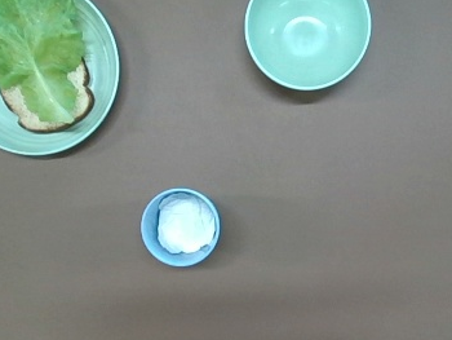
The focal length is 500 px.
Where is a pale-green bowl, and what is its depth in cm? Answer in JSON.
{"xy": [306, 13], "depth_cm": 56.7}
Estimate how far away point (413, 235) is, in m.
0.605
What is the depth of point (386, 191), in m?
0.600
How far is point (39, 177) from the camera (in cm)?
60.1
